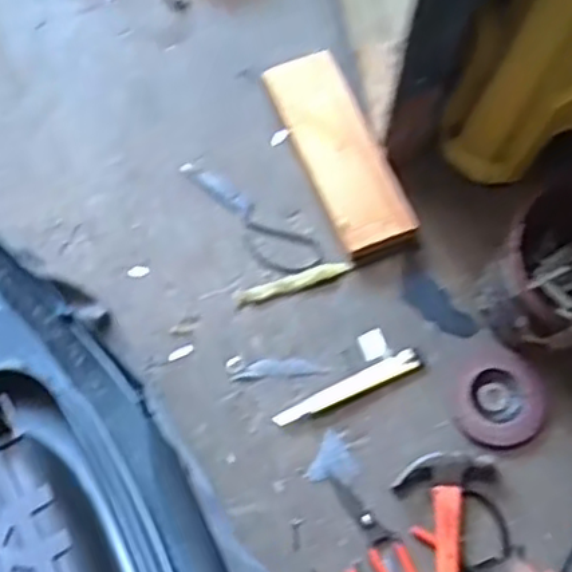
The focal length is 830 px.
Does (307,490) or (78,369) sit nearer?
(78,369)

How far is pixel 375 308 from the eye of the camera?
0.882 metres

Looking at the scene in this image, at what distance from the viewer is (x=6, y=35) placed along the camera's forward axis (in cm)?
96.2

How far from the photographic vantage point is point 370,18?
81.7 centimetres

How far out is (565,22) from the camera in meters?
0.726

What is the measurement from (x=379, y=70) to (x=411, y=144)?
0.090 m

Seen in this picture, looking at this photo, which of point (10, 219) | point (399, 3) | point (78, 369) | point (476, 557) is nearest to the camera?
point (78, 369)

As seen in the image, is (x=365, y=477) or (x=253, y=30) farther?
(x=253, y=30)

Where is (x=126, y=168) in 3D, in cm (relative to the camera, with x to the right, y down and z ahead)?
(-18.1, -13.4, 92.9)

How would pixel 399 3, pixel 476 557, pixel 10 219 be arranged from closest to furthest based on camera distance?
pixel 399 3, pixel 476 557, pixel 10 219

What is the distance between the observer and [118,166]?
0.928 m

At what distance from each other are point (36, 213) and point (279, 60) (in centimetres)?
32.7

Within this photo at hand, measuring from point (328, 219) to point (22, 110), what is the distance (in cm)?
37.8

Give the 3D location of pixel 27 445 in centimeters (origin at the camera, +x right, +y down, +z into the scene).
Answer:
(-15.9, 9.8, 49.9)

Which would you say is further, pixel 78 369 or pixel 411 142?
pixel 411 142

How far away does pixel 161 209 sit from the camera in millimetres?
913

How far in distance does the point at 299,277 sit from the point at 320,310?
1.63 inches

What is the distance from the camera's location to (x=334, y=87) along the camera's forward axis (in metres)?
0.931

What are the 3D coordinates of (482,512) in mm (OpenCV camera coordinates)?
(191, 220, 815)

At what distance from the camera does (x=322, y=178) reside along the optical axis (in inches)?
35.15

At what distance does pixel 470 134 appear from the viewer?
89.3 cm

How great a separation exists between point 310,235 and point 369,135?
12.6 centimetres

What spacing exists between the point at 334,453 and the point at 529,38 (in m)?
0.434
